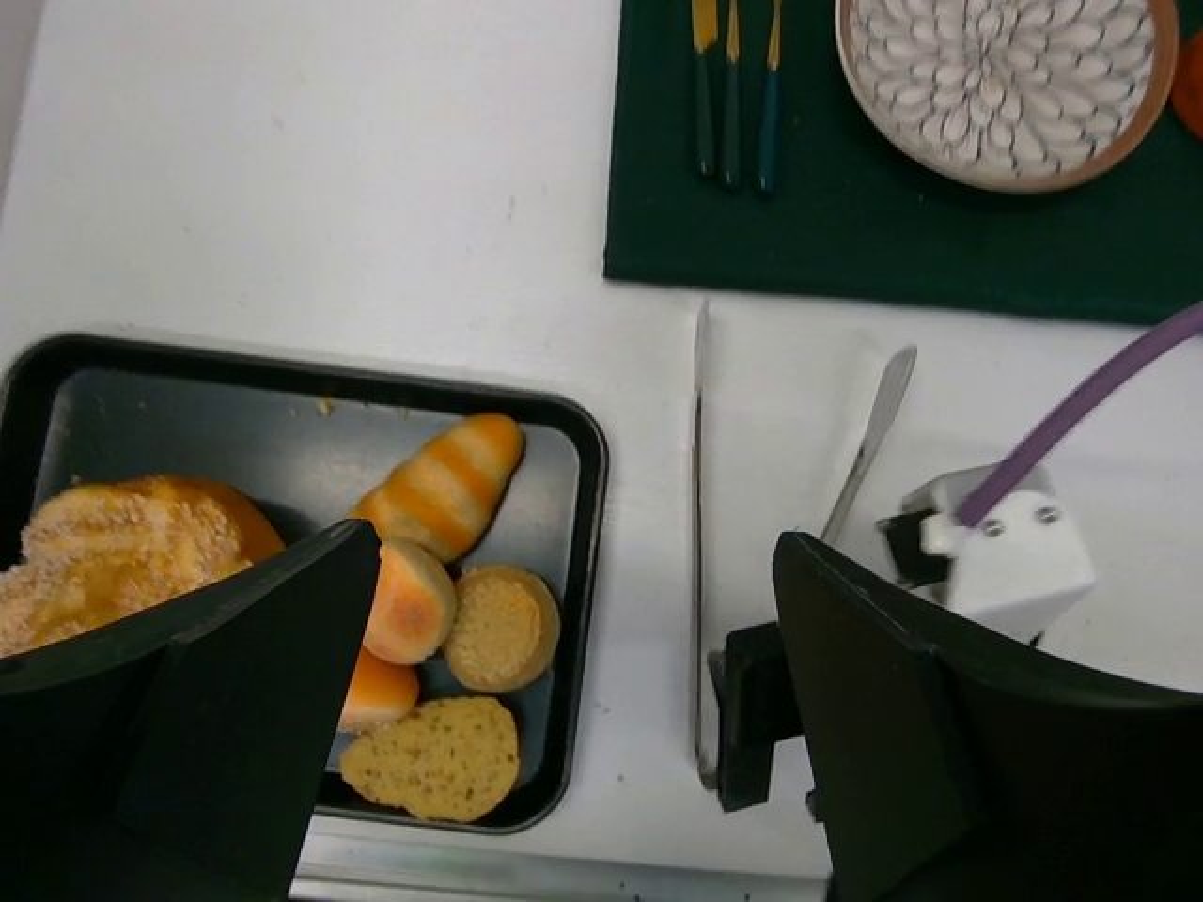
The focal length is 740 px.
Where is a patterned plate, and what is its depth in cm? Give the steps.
Position in the image: (1008, 94)
Edges: (854, 95), (1166, 95)
Size in pixels = 1166 - 854 = 312 px
Physical size: about 18.6 cm
Depth = focal length * physical size / size in pixels = 740 * 18.6 / 312 = 44.1 cm
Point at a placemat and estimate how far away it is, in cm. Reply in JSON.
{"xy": [858, 224], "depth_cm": 44.7}
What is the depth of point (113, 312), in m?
0.436
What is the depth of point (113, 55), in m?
0.455
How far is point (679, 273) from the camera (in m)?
0.440
